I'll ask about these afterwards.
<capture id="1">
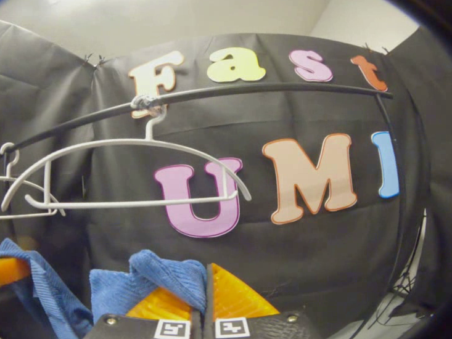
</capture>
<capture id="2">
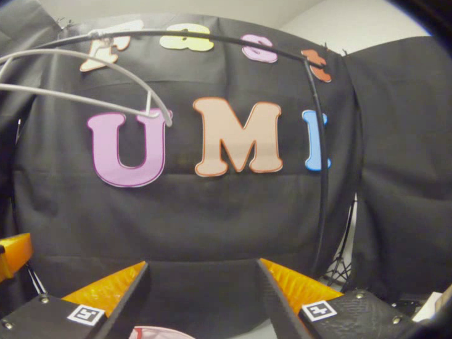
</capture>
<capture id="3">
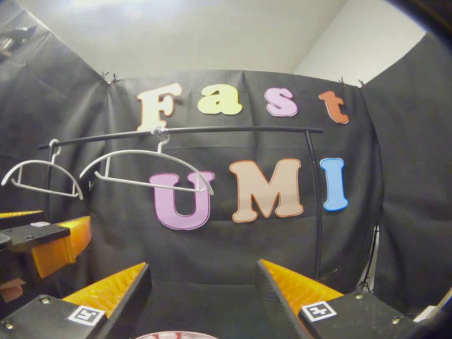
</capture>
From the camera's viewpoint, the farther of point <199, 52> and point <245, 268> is point <199, 52>.
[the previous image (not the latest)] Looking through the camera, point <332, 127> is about 880 mm away.
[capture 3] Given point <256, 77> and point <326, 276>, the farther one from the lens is point <256, 77>.
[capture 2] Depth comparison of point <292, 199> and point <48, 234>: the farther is point <292, 199>.
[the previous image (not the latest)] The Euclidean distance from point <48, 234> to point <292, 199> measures 951 mm.
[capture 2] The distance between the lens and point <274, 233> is 738 mm.
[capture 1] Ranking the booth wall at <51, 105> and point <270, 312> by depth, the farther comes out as the booth wall at <51, 105>.
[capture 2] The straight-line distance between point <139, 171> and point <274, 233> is 577 mm.
